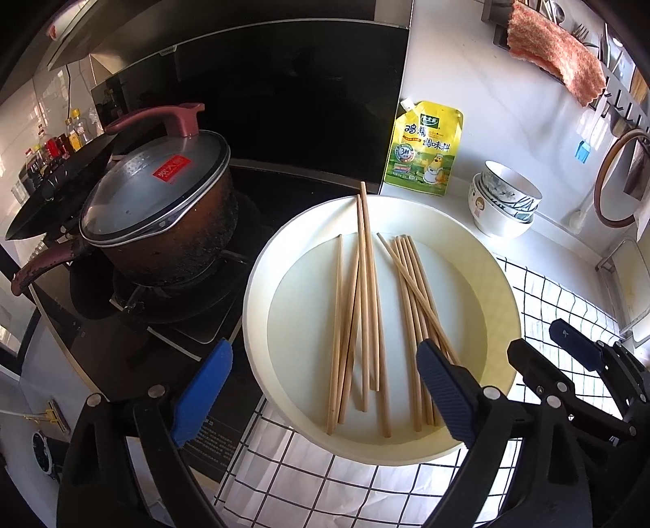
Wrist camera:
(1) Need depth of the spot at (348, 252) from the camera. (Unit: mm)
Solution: 311mm
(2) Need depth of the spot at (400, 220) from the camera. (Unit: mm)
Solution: 314mm
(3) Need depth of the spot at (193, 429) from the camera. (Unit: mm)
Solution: 64mm
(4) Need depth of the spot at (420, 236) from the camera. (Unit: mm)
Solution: 320mm
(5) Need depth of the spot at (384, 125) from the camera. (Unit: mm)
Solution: 329mm
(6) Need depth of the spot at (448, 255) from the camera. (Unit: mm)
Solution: 308mm
